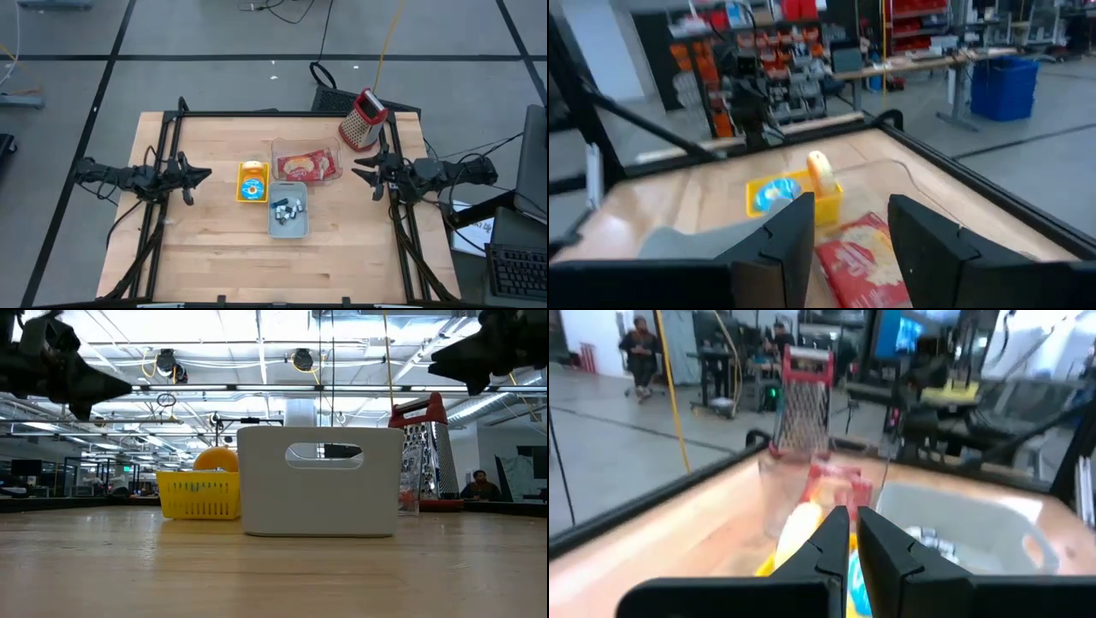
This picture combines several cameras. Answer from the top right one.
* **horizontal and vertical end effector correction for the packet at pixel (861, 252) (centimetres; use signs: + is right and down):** 3.4, 17.0
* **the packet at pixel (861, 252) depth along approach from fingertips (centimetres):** 17.4
